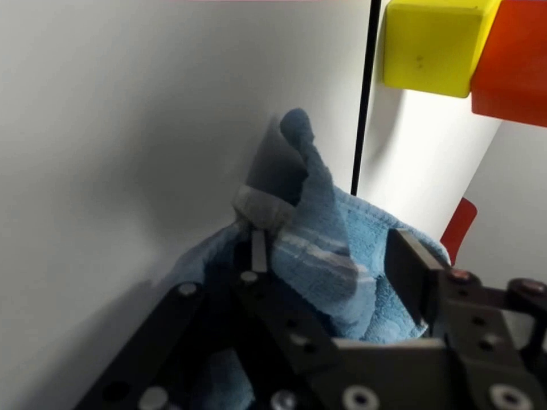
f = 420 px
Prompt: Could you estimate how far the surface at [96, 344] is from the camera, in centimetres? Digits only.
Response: 13

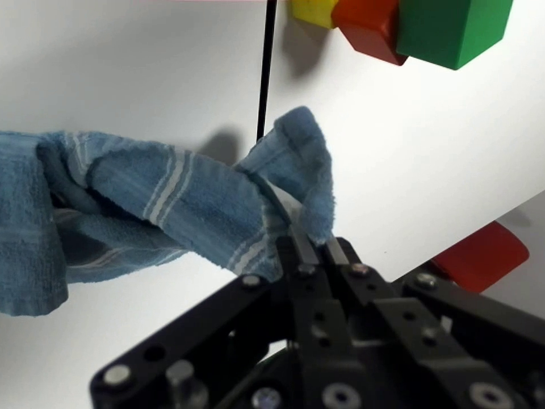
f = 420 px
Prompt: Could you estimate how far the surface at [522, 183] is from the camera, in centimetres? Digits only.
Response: 105

